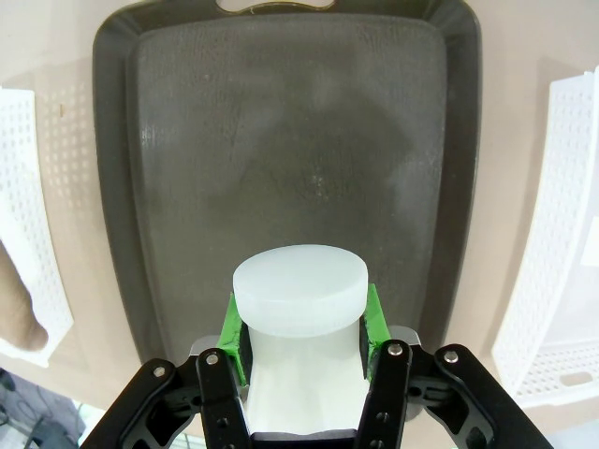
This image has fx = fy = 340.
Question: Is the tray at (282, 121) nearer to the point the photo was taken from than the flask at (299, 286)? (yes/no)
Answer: no

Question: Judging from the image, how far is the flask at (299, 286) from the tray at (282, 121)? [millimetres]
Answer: 156 millimetres

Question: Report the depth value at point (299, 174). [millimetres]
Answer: 252 millimetres

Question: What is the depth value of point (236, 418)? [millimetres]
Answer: 81 millimetres

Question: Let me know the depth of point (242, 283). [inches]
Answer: 5.0 inches

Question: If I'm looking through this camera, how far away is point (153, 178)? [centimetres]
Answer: 26.1 centimetres

